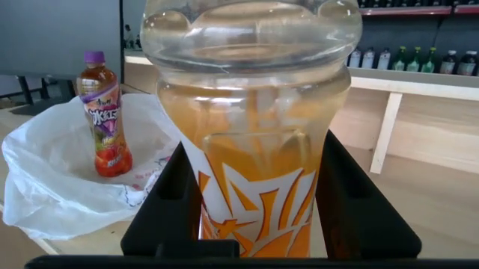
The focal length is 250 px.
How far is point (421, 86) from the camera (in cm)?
37.5
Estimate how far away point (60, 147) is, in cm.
42.5
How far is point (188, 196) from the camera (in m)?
0.08
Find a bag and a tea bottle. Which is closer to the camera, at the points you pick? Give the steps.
Bag: at (67, 186), depth ≈ 35.2 cm
Tea bottle: at (104, 122), depth ≈ 40.9 cm
Comparison: 35.2 < 40.9
Closer: bag
